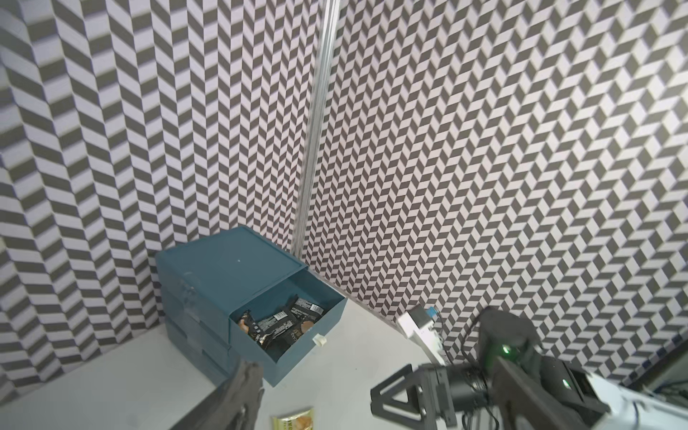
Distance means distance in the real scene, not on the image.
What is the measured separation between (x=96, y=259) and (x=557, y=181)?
910 millimetres

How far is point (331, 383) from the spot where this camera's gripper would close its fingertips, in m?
0.558

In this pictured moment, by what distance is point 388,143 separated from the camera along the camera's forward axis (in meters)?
0.677

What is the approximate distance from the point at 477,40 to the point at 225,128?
58.2cm

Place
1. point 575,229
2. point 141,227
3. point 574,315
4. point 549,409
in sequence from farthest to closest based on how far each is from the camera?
1. point 574,315
2. point 575,229
3. point 141,227
4. point 549,409

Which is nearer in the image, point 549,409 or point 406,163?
point 549,409

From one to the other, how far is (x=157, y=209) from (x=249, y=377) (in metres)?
0.541

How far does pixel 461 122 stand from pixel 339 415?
0.681 m

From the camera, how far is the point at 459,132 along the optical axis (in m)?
0.586

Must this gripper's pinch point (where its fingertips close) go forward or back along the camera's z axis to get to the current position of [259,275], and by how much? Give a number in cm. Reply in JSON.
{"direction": "forward", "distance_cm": 37.8}

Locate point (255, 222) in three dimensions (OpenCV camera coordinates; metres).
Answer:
(-0.316, -0.011, 0.724)

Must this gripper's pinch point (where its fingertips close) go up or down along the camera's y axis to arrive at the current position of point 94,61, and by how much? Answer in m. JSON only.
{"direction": "up", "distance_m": 0.264}

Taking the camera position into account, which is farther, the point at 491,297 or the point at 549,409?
the point at 491,297

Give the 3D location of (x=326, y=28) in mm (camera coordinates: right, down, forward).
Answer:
(-92, -502, 649)

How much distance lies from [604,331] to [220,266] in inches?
33.45

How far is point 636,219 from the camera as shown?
1.585ft

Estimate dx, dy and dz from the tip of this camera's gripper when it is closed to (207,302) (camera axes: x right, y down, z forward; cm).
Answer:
(-25.9, 7.0, 30.9)

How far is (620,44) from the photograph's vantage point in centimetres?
43.3

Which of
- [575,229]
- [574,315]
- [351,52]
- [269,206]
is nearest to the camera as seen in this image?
[575,229]

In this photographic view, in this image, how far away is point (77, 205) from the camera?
1.230 feet

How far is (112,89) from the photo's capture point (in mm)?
359

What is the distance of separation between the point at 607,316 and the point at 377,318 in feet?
1.844

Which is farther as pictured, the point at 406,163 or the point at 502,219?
the point at 406,163

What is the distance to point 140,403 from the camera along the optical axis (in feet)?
1.439

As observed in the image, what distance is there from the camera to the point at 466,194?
0.616 m

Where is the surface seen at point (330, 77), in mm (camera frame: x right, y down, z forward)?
(-89, -413, 709)

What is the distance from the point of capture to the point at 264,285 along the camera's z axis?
1.500 feet
